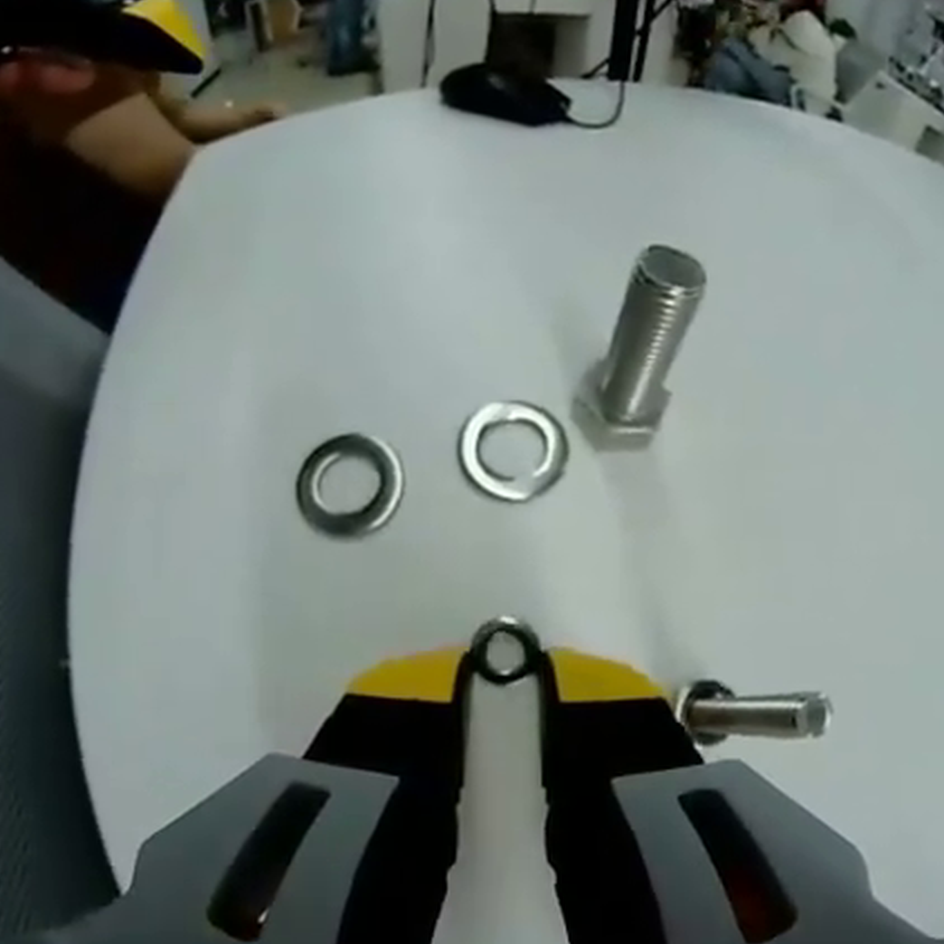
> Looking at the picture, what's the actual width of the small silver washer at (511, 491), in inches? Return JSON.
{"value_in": 1.4}
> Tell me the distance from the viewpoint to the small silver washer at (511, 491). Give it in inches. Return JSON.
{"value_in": 5.8}
